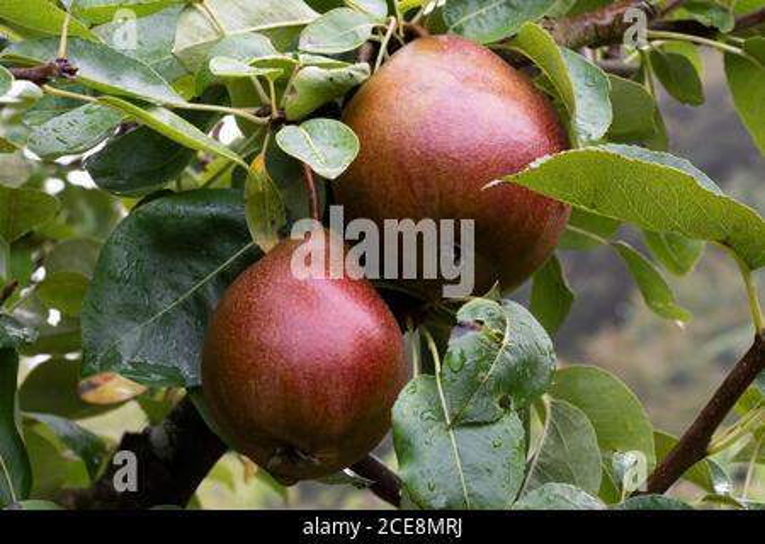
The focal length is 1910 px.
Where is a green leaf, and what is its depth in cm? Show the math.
Position in the image: (164, 286)
Endpoints: (113, 371), (220, 191)
Size in the image = √((220 - 113)² + (371 - 191)²) = 209 px
Real size ≈ 7.1 cm
Distance from the camera = focal length · real size / size in the image = 1910 · 7.1 / 209 = 64.9 cm
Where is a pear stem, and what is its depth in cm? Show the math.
Position in the image: (311, 192)
Endpoints: (306, 164), (317, 220)
Size in the image = √((317 - 306)² + (220 - 164)²) = 57 px
Real size ≈ 1.9 cm
Distance from the camera = focal length · real size / size in the image = 1910 · 1.9 / 57 = 63.7 cm
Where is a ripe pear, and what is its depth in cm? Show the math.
Position in the image: (456, 152)
Endpoints: (388, 63), (541, 264)
Size in the image = √((541 - 388)² + (264 - 63)²) = 253 px
Real size ≈ 8.1 cm
Distance from the camera = focal length · real size / size in the image = 1910 · 8.1 / 253 = 61.2 cm
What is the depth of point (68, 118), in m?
0.624
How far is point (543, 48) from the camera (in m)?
0.636
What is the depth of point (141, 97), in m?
0.601
